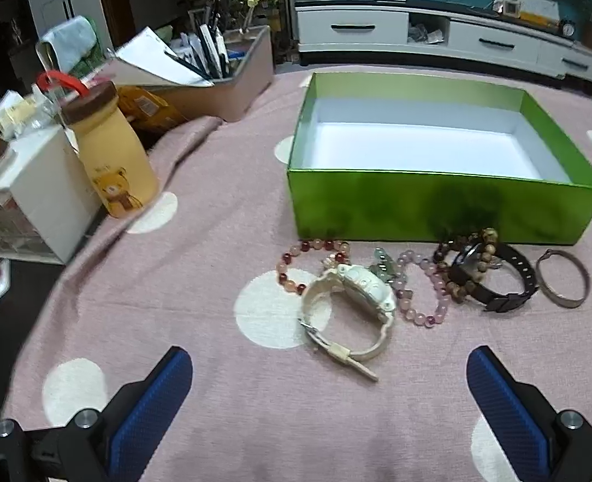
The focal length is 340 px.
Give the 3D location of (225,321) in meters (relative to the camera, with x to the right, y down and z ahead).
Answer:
(-0.053, 0.060, 0.243)

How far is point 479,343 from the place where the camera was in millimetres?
204

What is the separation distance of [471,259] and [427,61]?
6.181 feet

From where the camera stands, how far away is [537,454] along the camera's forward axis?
5.0cm

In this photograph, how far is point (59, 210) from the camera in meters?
0.296

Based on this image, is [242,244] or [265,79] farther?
[265,79]

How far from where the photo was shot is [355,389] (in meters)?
0.198

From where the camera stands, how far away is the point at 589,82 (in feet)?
4.767

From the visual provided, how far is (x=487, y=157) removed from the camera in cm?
34.3

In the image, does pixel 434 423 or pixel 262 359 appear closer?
pixel 434 423

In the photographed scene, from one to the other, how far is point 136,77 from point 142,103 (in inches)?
1.49

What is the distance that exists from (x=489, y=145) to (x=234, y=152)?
1.040 ft

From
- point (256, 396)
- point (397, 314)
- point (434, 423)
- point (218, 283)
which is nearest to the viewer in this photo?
point (434, 423)

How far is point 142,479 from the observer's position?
0.540 ft

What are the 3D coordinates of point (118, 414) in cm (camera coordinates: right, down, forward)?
(-4.7, 4.3, 6.9)

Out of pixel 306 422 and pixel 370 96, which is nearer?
pixel 306 422

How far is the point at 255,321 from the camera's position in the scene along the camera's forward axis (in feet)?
0.789

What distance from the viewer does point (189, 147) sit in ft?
1.309

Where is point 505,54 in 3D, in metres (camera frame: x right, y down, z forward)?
(1.189, -1.116, 1.458)

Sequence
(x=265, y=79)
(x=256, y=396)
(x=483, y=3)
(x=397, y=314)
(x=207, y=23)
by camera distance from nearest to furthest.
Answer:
(x=256, y=396), (x=397, y=314), (x=207, y=23), (x=265, y=79), (x=483, y=3)

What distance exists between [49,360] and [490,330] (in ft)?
1.185

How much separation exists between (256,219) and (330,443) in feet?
0.673

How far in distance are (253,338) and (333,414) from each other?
0.079 meters
